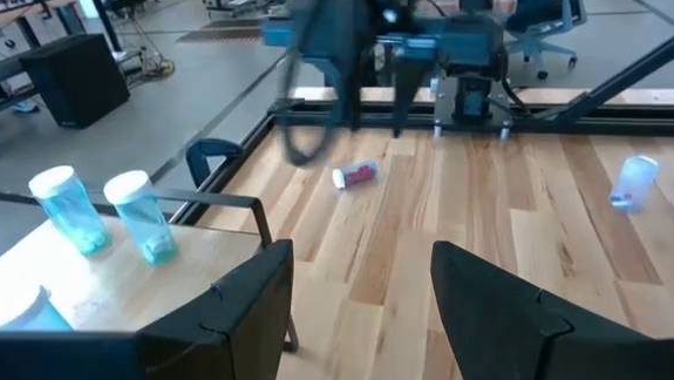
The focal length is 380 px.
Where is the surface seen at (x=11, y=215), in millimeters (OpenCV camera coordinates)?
(-1818, 141, 2085)

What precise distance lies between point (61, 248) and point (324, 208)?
1.002ft

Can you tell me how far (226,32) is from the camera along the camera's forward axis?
4.631 m

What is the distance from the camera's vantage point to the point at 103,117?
2.993 m

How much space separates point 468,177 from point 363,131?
0.215 meters

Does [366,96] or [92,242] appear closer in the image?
[92,242]

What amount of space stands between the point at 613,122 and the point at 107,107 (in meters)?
3.402

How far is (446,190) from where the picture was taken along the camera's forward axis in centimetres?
52.3

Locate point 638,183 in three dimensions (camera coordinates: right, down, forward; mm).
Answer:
(349, -7, 437)

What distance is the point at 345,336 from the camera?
365 millimetres

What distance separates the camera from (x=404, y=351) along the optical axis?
0.346 m

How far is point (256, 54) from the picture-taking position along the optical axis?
12.523 feet

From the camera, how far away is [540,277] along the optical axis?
393 millimetres

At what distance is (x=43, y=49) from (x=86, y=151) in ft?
2.847

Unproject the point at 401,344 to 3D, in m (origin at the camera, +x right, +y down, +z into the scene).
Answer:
(0.060, 0.144, 0.352)

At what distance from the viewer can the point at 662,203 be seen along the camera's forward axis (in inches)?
18.08

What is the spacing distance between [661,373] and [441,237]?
42.3 centimetres

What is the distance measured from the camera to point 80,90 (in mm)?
2819

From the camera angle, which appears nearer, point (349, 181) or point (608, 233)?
point (608, 233)

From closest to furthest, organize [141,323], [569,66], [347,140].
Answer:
[141,323] → [347,140] → [569,66]

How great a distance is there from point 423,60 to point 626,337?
10.87 inches

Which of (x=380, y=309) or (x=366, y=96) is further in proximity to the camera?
(x=366, y=96)

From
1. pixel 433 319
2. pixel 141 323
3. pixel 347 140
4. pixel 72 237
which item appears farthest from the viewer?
pixel 347 140
